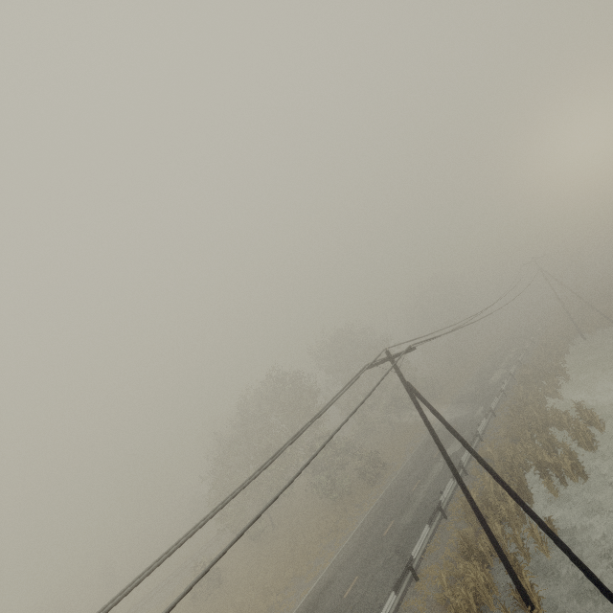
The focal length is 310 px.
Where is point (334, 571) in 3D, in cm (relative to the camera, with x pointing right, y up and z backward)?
(198, -1855, -2147)

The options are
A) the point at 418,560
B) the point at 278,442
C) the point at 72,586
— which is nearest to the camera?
the point at 418,560

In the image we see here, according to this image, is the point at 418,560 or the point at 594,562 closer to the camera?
the point at 594,562

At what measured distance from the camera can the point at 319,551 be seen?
25188 mm

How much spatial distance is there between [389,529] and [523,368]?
26.2m

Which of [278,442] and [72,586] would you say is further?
[72,586]

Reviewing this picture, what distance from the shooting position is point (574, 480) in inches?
730

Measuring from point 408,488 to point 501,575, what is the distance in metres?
11.5

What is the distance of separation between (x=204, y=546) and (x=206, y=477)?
39.7ft

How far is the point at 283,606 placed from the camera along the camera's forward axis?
21.0 meters

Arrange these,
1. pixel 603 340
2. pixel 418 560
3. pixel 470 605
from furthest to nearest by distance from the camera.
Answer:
pixel 603 340 > pixel 418 560 > pixel 470 605

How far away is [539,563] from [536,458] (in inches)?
252

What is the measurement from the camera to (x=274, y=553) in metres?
28.7

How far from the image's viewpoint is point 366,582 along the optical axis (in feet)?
61.8

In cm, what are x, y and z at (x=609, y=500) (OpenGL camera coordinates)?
(1627, -1041, -1645)

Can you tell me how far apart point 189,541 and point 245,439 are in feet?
81.1

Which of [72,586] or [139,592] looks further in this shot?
[72,586]

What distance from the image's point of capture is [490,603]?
46.0 feet

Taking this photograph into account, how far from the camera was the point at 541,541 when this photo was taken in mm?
14969

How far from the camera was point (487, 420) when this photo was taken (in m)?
31.8
